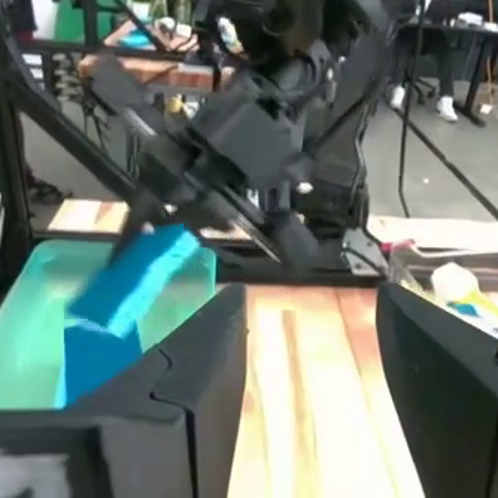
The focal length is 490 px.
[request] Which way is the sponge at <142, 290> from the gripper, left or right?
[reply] Hmm, left.
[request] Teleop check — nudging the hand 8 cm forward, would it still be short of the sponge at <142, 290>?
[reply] Yes.
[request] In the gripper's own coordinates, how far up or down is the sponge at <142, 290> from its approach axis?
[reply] You'd move 8.0 cm down.
